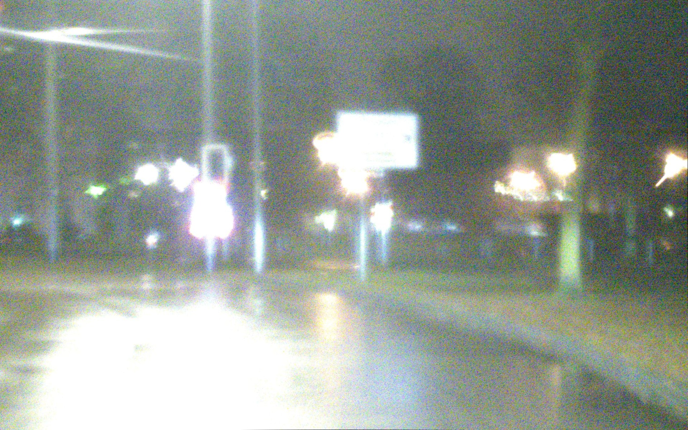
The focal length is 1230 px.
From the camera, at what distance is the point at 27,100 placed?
1124 inches

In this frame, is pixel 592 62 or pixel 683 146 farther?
pixel 683 146

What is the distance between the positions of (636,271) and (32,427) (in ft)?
72.5

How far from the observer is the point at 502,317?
16932 mm

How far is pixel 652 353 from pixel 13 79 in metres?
19.8

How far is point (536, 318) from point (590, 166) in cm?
365

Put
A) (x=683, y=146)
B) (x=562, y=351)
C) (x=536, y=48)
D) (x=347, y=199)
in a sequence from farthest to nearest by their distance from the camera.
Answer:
(x=683, y=146), (x=347, y=199), (x=536, y=48), (x=562, y=351)

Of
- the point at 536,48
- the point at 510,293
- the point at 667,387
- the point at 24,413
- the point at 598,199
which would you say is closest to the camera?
the point at 24,413

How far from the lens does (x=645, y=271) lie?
28677 millimetres

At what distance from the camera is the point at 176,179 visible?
30809 mm

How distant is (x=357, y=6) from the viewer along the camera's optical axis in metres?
24.2

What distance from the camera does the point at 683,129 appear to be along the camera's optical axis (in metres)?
32.7

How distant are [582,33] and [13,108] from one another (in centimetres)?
1440

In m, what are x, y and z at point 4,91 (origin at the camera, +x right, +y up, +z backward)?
(-7.81, 2.74, -28.44)

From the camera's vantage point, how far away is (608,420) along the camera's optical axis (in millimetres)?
8967

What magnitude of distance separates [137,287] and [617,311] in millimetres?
15366

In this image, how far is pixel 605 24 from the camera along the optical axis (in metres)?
19.7

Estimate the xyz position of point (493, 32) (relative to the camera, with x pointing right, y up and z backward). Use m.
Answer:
(2.64, 3.07, -21.33)

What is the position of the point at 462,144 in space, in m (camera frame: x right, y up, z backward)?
(2.44, 1.33, -24.80)

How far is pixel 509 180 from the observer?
24545 millimetres

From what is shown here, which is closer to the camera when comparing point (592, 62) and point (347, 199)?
point (592, 62)

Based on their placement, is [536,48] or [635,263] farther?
[635,263]

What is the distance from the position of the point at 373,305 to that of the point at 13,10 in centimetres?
1259
